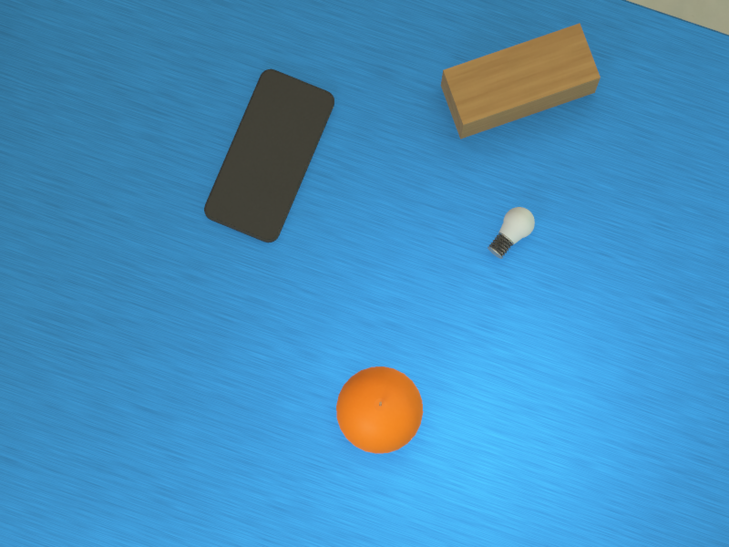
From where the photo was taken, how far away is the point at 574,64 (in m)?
2.705

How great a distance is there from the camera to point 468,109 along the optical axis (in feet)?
8.846

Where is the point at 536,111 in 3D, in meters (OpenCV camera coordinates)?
(0.152, -0.143, 2.750)

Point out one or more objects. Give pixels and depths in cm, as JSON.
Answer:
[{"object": "bulb", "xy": [512, 231], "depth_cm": 271.2}, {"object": "block", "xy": [519, 80], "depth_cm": 270.1}]

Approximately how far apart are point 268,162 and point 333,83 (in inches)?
3.70

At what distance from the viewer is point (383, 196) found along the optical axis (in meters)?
2.741

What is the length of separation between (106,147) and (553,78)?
39.9 centimetres

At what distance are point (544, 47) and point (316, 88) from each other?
206 millimetres

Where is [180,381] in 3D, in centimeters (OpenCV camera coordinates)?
(-16.0, 9.4, 271.0)

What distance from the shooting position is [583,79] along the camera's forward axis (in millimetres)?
2702

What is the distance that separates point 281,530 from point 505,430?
0.213 meters

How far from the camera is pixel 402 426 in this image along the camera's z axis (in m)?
2.644

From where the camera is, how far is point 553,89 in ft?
8.859

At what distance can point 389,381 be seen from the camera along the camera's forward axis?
2.648 meters

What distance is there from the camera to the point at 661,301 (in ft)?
8.948
